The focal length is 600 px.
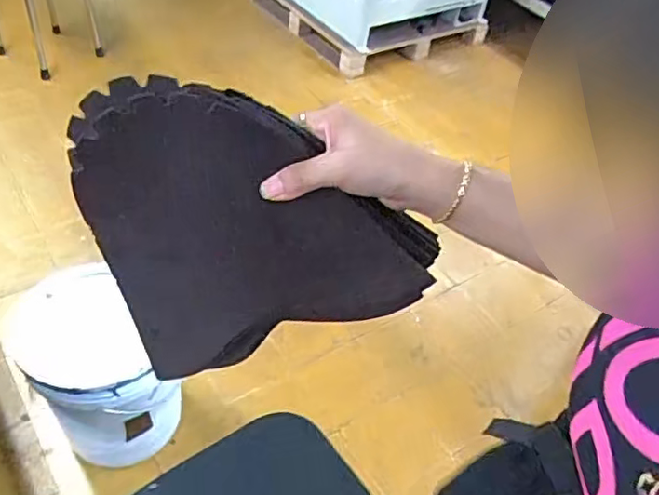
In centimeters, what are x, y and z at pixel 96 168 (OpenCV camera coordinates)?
(-16.4, -5.5, 42.3)

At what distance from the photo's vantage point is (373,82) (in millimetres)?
2456

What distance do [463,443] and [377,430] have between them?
21.3 cm

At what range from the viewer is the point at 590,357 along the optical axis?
11.56 inches

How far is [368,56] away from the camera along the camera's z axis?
100.27 inches

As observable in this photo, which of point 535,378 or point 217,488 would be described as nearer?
point 217,488

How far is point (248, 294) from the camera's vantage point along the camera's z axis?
0.469m

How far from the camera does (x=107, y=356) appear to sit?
114.1 centimetres

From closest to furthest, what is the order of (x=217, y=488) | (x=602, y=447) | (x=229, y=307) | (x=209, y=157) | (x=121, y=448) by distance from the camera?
(x=602, y=447)
(x=209, y=157)
(x=229, y=307)
(x=217, y=488)
(x=121, y=448)

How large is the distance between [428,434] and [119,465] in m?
0.730

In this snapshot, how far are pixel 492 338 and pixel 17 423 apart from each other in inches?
48.97

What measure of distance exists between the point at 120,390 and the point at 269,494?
0.372m

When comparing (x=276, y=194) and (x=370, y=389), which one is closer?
(x=276, y=194)

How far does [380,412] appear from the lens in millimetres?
1552

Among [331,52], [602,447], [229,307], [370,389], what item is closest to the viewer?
[602,447]

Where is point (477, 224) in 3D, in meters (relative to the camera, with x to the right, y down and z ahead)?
(0.108, -0.017, 0.437)

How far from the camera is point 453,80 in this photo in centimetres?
260.4

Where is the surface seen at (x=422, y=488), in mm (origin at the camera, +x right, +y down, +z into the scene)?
(209, 546, 1361)

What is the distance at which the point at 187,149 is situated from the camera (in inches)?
16.18

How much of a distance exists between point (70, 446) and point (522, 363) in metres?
1.164

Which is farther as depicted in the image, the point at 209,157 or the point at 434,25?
the point at 434,25

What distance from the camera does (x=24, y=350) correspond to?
1083 mm

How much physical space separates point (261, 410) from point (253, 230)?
3.776 feet
